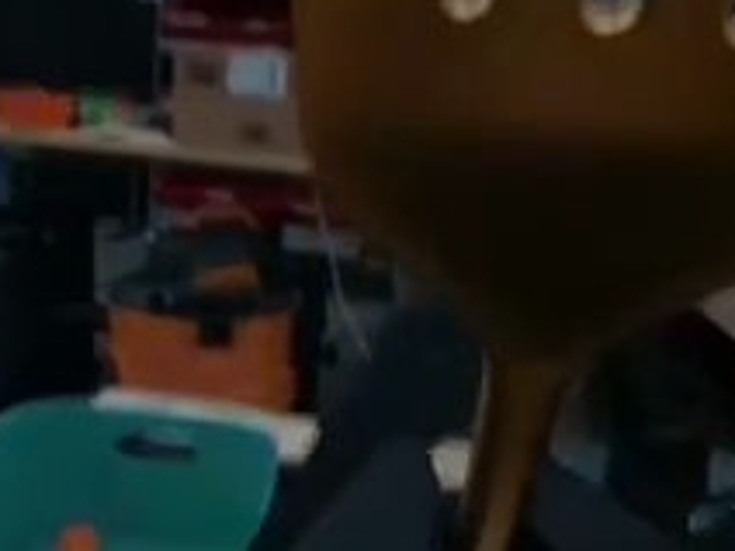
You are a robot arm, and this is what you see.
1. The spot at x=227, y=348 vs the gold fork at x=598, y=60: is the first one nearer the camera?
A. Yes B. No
B
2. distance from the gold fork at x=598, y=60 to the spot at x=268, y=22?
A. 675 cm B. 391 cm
B
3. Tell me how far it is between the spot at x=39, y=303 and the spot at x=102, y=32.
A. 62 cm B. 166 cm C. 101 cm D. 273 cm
B
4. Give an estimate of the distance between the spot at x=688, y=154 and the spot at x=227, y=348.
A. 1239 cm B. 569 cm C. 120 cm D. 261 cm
D
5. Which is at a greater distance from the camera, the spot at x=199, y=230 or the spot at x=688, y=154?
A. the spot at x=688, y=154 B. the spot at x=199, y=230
B
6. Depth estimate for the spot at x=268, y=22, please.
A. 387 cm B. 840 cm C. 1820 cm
A
